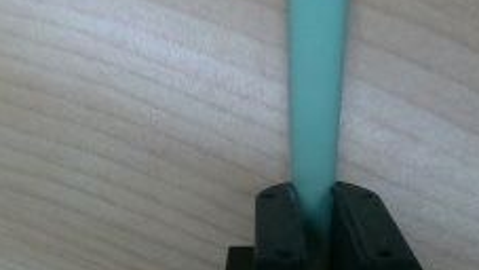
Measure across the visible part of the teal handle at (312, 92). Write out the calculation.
Real span: about 1.0 cm
Opposite edges: (290, 92), (340, 92)
Span in pixels = 340 - 290 = 50 px
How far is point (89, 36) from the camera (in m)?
0.114
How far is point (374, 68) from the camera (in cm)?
11.2
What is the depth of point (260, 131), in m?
0.113
